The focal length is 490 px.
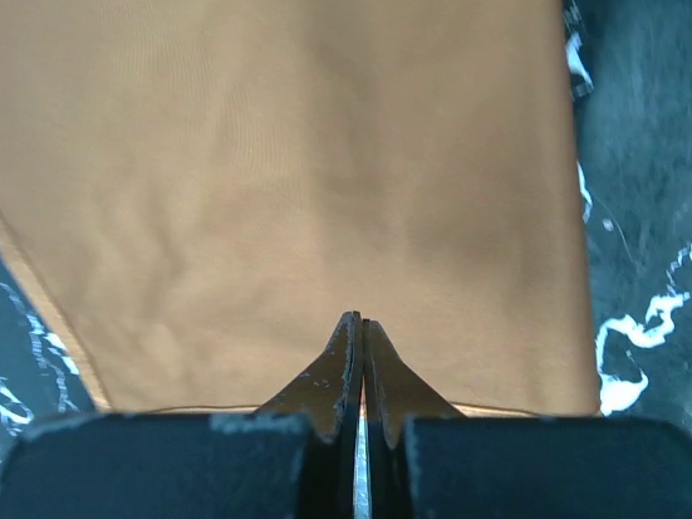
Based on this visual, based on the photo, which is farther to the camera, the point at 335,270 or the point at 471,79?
the point at 335,270

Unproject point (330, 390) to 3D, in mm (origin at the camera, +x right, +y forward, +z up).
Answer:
(-3, 90, -24)

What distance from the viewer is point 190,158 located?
18.4cm

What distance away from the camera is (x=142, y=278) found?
0.22 metres

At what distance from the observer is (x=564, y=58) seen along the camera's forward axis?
0.439 feet

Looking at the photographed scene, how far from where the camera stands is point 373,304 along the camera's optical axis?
189 mm

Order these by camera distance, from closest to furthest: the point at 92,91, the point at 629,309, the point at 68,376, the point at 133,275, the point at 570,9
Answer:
1. the point at 570,9
2. the point at 629,309
3. the point at 92,91
4. the point at 133,275
5. the point at 68,376

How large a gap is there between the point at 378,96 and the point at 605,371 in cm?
12.6

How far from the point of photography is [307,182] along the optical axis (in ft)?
0.57

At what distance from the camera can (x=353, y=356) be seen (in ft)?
0.37

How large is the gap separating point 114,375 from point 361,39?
20.7cm

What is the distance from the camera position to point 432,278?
177 mm

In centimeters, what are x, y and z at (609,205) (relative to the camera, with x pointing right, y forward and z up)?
(8.1, 14.7, 1.7)

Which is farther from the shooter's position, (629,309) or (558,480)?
(629,309)

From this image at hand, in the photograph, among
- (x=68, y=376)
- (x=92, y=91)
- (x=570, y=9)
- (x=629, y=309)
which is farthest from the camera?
(x=68, y=376)

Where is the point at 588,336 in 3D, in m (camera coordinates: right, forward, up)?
(0.086, 0.169, -0.027)

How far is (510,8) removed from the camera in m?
0.13

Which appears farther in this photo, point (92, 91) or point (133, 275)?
point (133, 275)

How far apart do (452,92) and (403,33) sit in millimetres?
22

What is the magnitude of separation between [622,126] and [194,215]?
0.498ft

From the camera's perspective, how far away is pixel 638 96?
132 mm

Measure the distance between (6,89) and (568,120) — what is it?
20.4 cm
